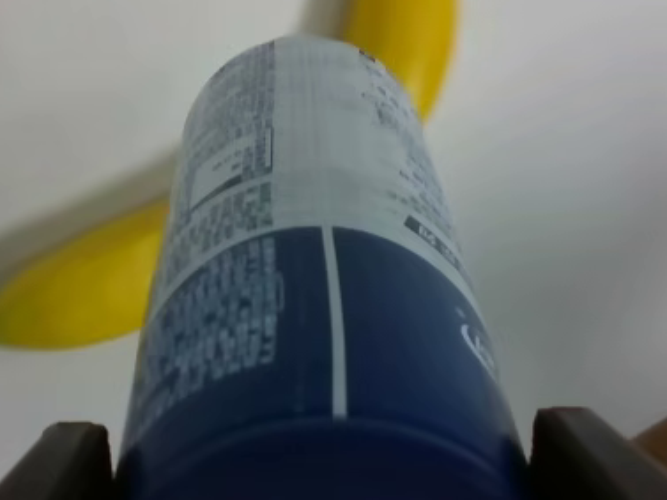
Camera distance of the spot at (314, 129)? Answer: Approx. 5.8 inches
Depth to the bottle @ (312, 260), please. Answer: Approx. 4.7 inches
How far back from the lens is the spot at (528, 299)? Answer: Approx. 16.8 inches
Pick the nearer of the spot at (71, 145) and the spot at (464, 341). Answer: The spot at (464, 341)
